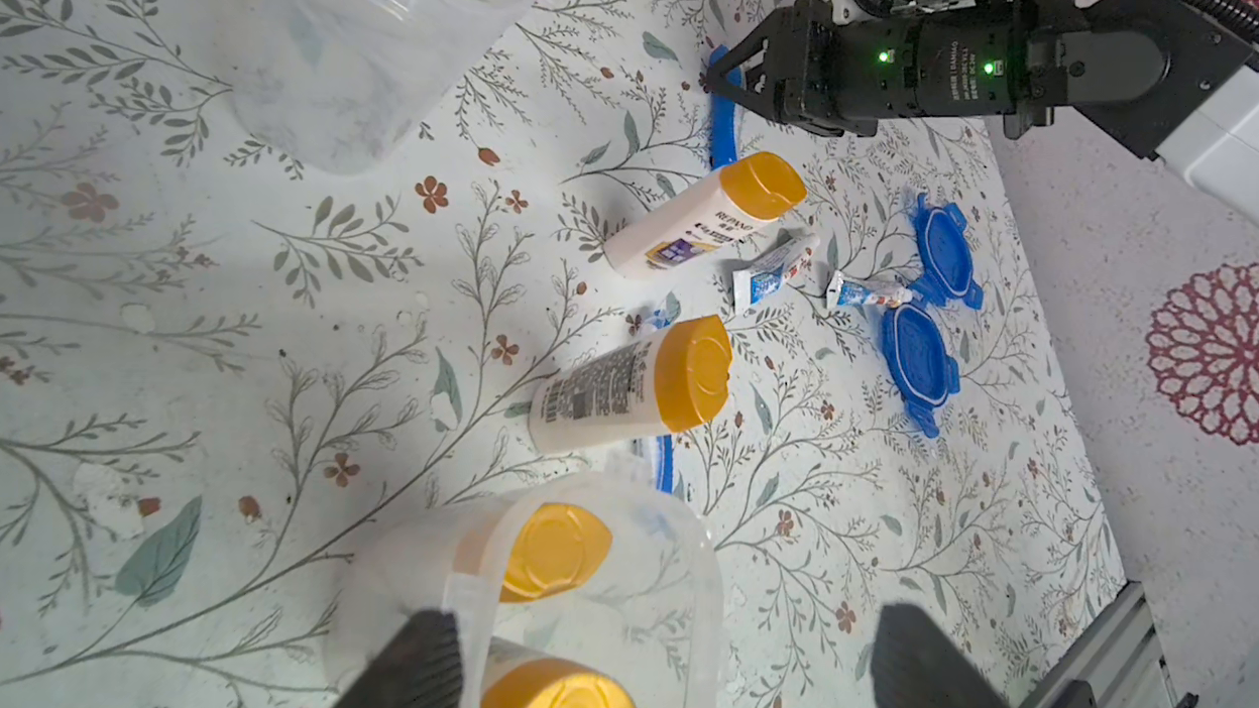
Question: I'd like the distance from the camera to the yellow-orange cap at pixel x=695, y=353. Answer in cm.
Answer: approx. 25.3 cm

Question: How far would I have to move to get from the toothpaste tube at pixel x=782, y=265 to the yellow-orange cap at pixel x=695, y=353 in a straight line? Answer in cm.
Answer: approx. 21.3 cm

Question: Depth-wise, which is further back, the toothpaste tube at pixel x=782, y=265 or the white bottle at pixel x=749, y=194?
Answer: the toothpaste tube

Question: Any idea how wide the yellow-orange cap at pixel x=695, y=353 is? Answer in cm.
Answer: approx. 2.9 cm

